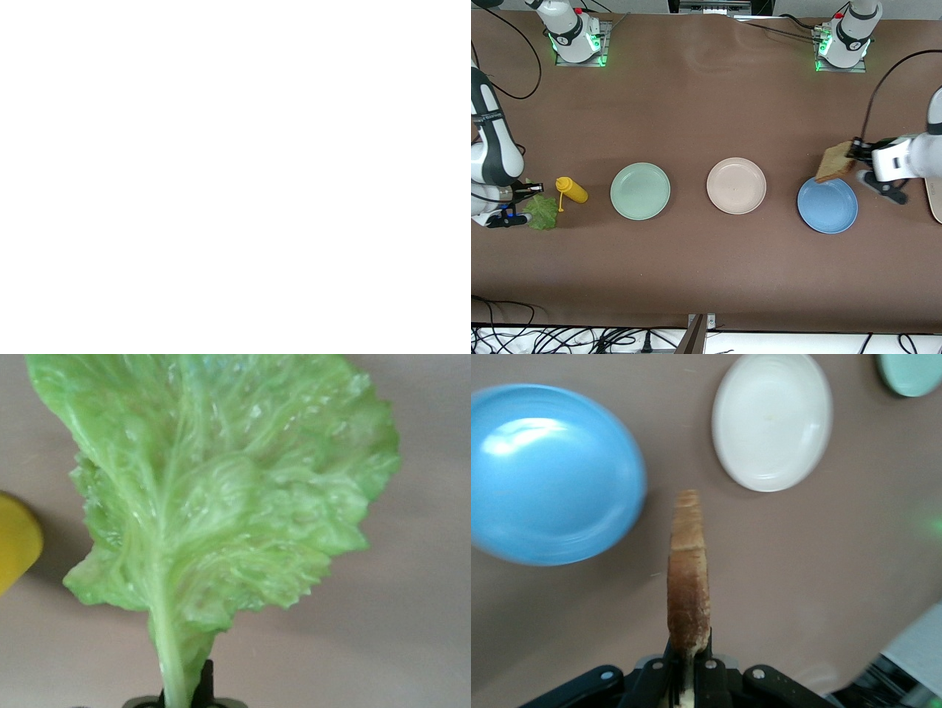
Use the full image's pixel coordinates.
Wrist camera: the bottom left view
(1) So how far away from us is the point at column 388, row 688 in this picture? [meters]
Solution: roughly 0.24 meters
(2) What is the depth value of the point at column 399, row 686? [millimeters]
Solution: roughly 235 millimeters
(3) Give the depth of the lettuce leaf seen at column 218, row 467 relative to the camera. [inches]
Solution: roughly 5 inches
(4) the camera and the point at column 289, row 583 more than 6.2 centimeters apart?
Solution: yes
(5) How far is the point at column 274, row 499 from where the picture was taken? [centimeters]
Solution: roughly 12 centimeters
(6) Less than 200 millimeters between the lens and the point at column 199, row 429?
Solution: yes
